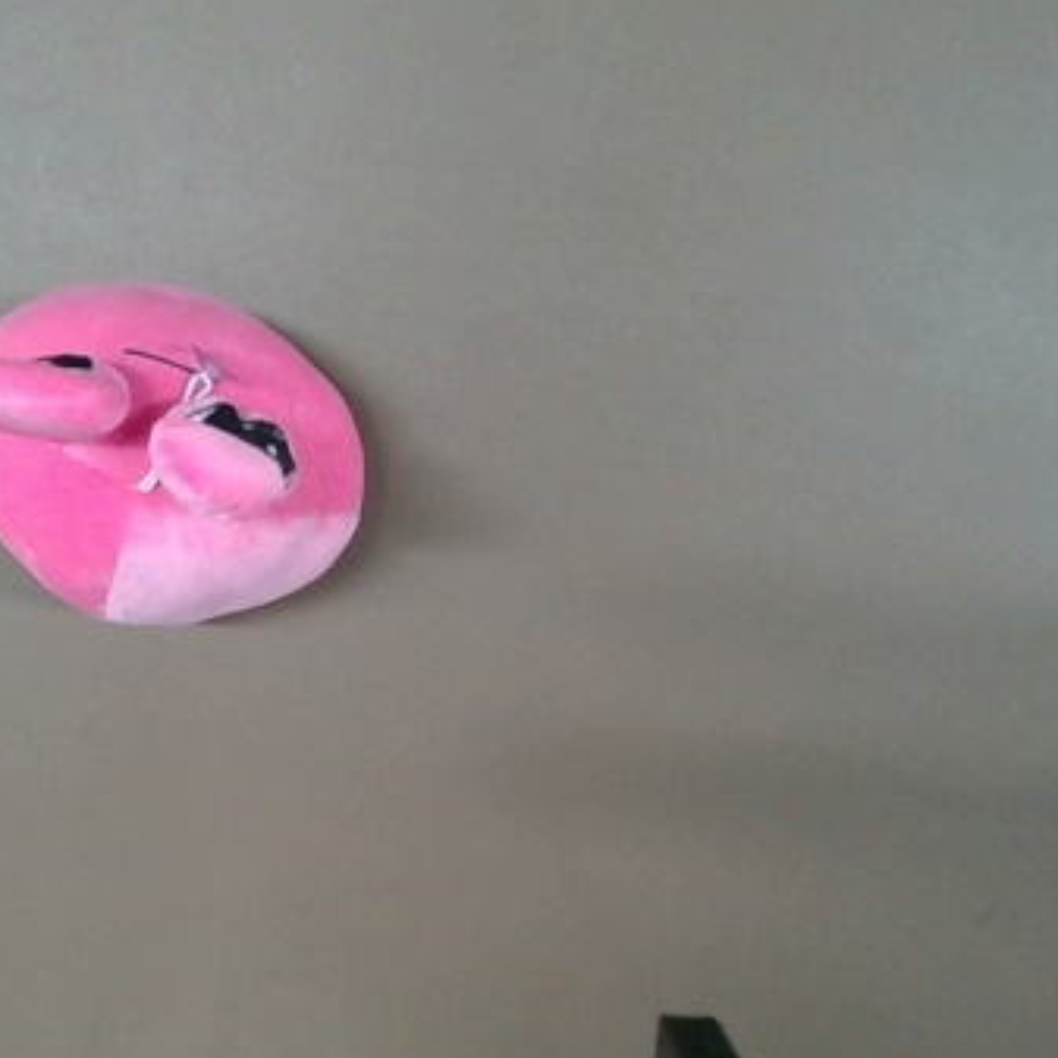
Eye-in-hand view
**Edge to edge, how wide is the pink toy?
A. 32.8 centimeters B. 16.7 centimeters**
B

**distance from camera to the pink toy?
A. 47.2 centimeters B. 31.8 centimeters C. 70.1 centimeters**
A

